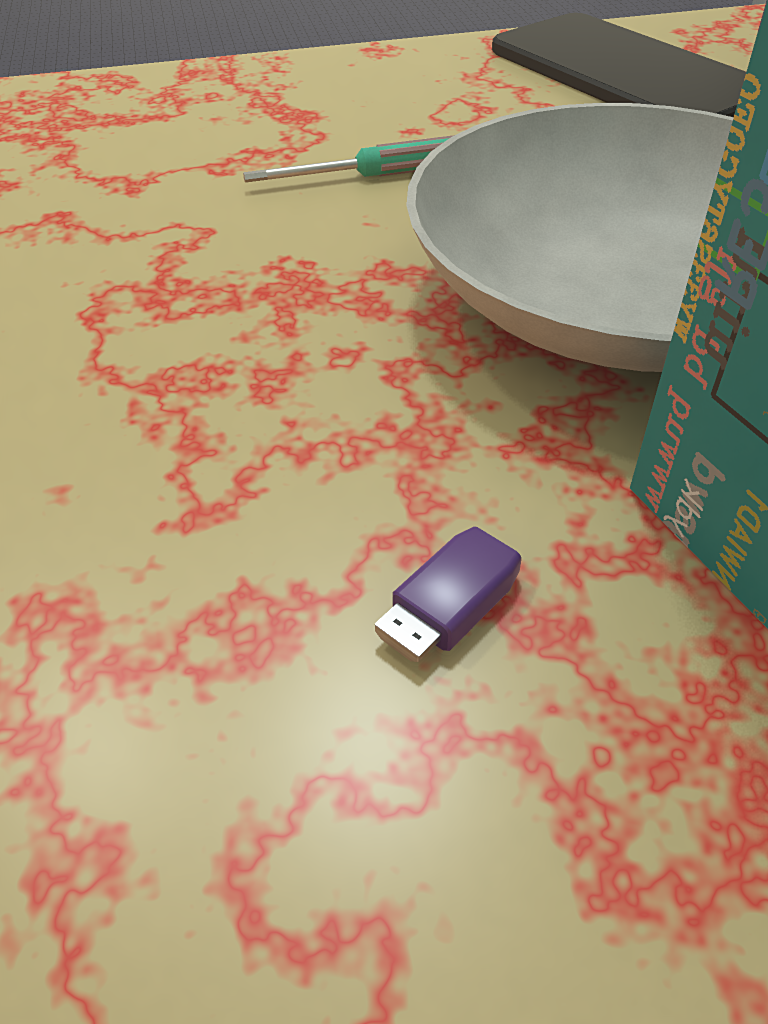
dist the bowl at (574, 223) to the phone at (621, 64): 17cm
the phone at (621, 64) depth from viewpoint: 45cm
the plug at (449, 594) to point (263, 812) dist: 7cm
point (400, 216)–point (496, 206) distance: 5cm
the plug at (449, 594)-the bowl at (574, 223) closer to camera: the plug
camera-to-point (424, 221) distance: 29cm
